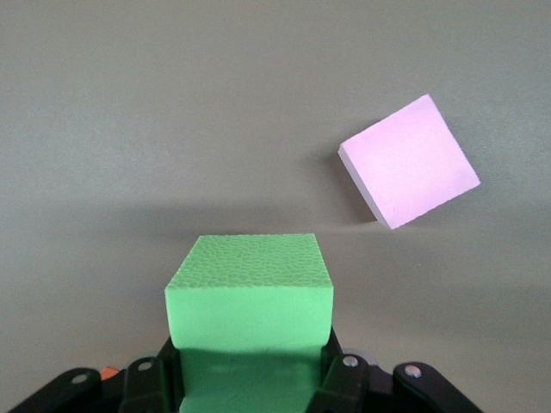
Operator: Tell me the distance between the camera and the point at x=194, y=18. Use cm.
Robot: 26.4
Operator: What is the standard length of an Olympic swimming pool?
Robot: 50 metres
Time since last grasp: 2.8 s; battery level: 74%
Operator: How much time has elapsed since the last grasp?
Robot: 2.8 seconds
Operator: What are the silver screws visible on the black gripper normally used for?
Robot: Screws are normally used to fasten parts together.
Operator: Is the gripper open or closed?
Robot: The gripper is closed around a green block.
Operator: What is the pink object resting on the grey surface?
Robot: It is a cube-shaped block.
